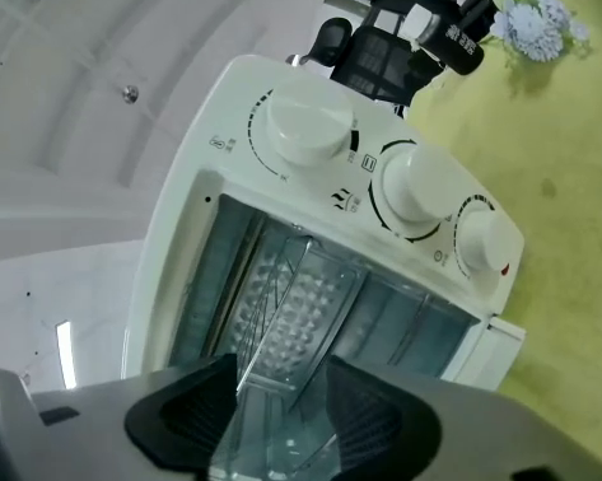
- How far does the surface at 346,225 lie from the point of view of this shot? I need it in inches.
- 3.8 in.
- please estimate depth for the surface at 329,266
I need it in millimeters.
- 362 mm.
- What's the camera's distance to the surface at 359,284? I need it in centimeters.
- 35.6 cm.
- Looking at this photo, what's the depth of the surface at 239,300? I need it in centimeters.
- 34.4 cm.
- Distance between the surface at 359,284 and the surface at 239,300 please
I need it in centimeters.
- 23.2 cm.
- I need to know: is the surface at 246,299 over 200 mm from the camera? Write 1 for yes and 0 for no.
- 1
